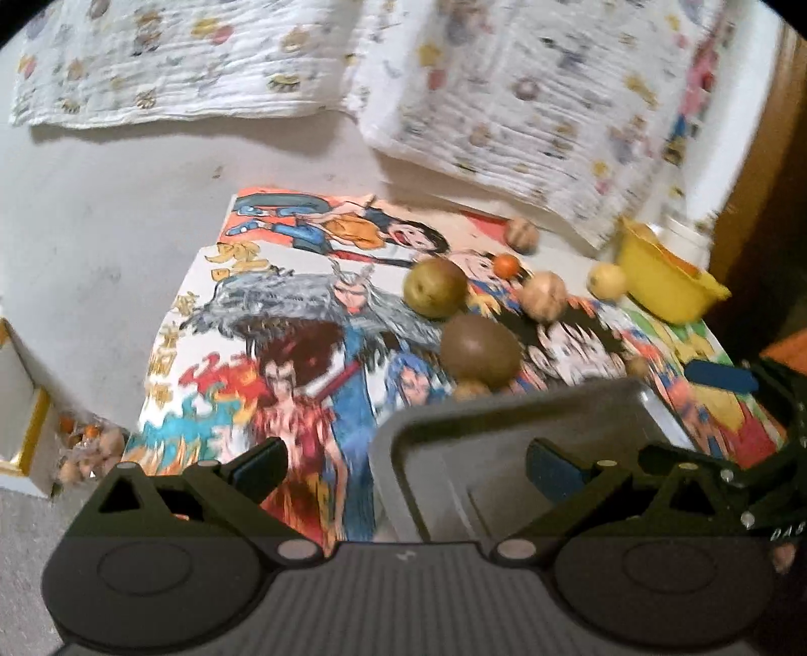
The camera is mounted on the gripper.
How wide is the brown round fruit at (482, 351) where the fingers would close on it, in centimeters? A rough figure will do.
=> around 6 cm
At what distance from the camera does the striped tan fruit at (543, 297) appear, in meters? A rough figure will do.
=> around 0.36 m
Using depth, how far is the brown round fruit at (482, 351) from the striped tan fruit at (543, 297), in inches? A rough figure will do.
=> around 6 in
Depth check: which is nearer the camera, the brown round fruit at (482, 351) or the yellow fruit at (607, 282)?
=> the brown round fruit
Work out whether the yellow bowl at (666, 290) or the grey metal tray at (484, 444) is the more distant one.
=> the yellow bowl
